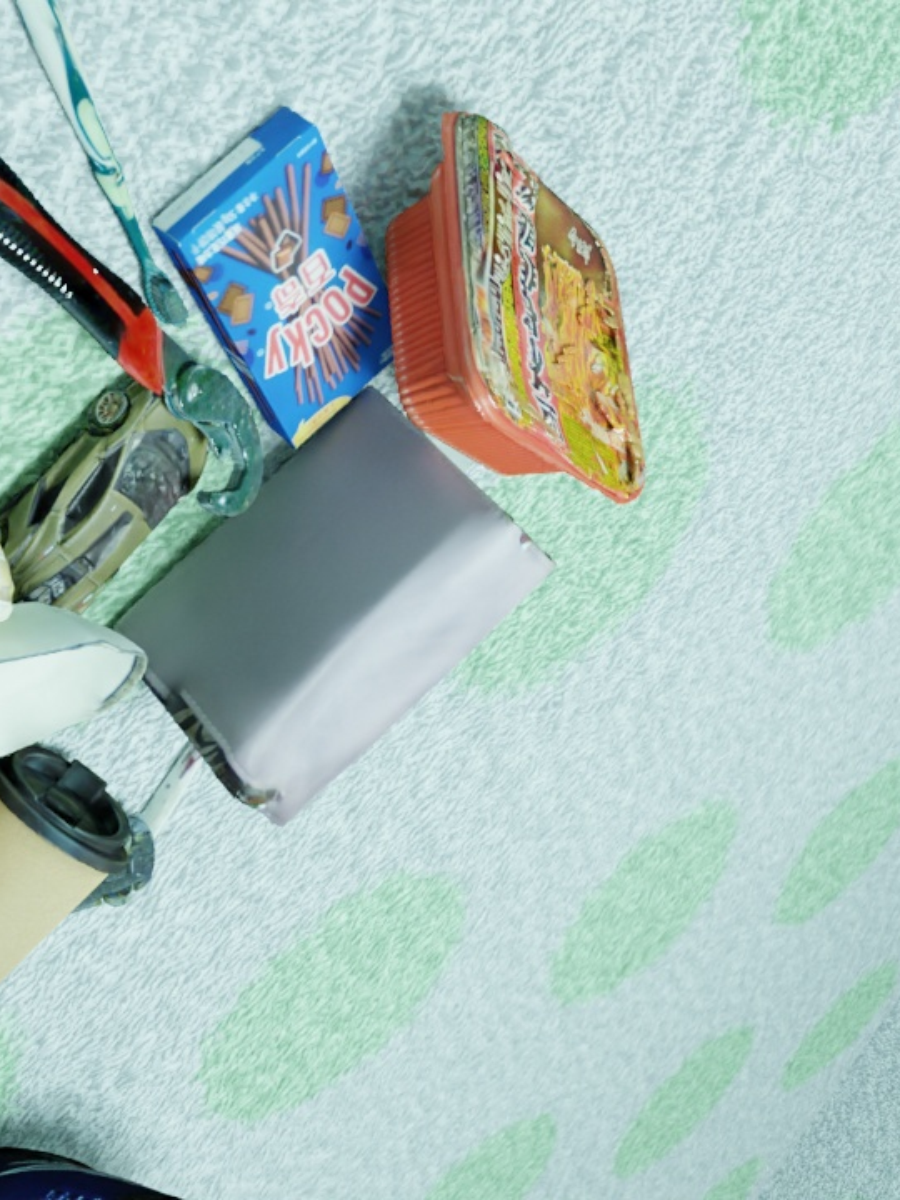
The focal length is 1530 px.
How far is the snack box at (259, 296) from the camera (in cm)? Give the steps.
Edge pixels: (222, 156), (358, 394)
Real size: about 13.3 cm
Size in pixels = sqrt((358 - 222)^2 + (394 - 156)^2) = 274 px
Depth = focal length * real size / size in pixels = 1530 * 13.3 / 274 = 74.3 cm
